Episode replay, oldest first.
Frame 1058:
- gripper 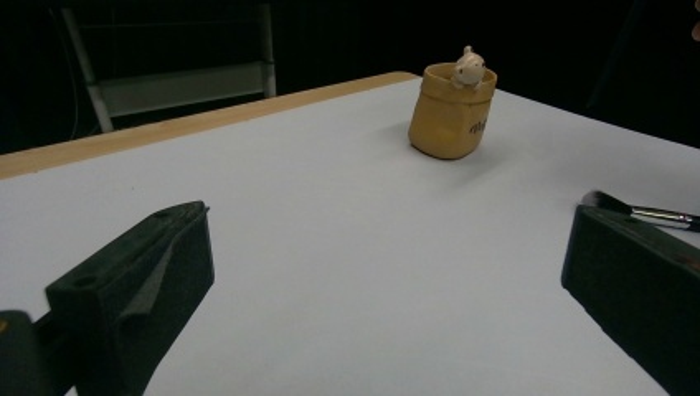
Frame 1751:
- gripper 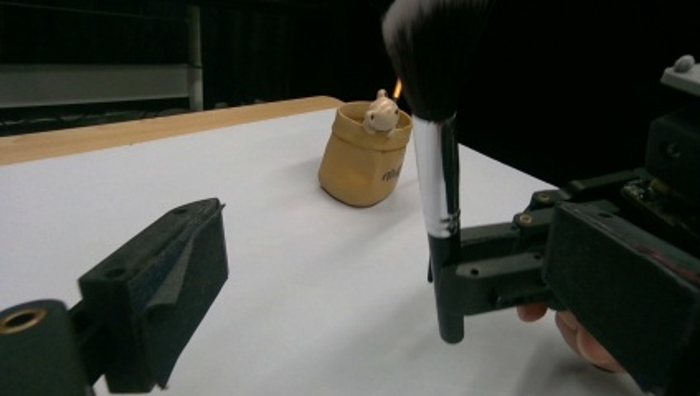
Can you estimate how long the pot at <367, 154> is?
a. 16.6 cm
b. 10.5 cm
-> b
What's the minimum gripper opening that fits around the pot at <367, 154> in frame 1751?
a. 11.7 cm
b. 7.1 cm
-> b
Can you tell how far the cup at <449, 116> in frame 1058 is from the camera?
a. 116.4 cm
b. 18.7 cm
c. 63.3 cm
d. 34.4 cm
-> d
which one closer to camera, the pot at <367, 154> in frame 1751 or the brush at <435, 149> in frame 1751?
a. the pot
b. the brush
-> b
